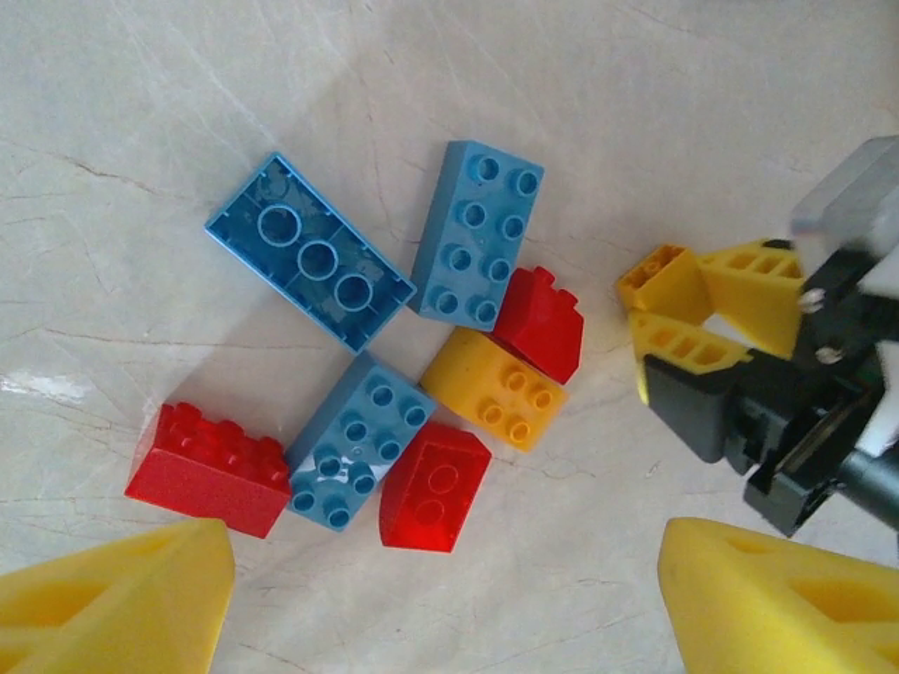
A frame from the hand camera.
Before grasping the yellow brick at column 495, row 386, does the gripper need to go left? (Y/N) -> N.
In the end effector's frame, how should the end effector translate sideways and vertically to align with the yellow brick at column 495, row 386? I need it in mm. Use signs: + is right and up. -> (21, -41)
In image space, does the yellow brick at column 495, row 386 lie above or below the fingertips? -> Above.
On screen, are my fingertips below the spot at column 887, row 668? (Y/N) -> N.
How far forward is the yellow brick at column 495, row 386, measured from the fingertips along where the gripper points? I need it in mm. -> 121
